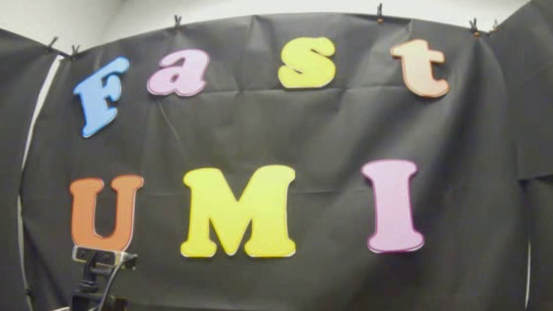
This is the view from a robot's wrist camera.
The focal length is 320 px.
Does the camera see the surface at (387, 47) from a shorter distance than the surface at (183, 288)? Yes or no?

no

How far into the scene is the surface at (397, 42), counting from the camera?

about 109.0 cm

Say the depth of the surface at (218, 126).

about 102.2 cm

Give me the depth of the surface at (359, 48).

about 109.4 cm

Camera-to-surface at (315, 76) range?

about 105.9 cm

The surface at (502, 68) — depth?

about 92.5 cm

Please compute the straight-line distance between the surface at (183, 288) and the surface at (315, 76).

about 87.8 cm

